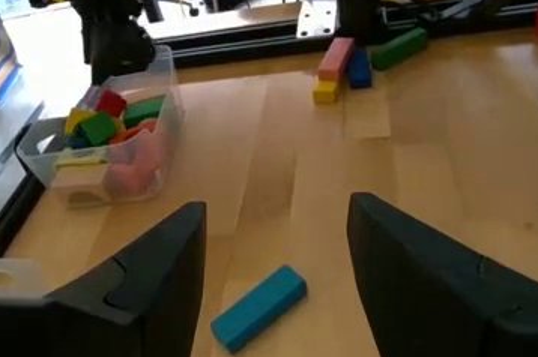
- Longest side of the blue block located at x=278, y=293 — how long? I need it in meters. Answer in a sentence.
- Taking its longest dimension, the blue block located at x=278, y=293 measures about 0.075 metres.
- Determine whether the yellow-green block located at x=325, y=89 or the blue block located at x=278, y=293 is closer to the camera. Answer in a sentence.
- Between the yellow-green block located at x=325, y=89 and the blue block located at x=278, y=293, the one closer to the camera is the blue block.
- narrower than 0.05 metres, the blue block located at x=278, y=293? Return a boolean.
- True
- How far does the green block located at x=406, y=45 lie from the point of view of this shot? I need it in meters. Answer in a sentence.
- Relative to the camera, the green block located at x=406, y=45 sits at a depth of 0.579 metres.
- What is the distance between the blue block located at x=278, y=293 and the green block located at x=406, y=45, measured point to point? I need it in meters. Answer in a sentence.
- The vector from the blue block located at x=278, y=293 to the green block located at x=406, y=45 has a length of 0.361 metres.
